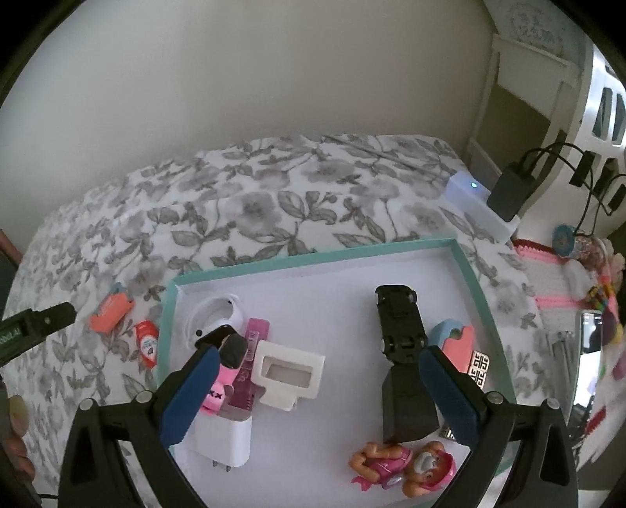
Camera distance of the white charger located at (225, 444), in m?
0.131 metres.

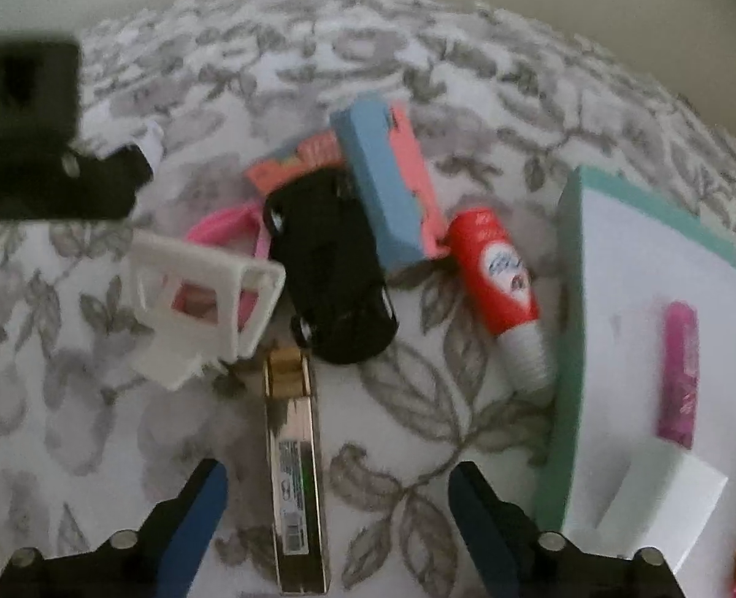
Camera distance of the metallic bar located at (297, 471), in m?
0.104 metres.

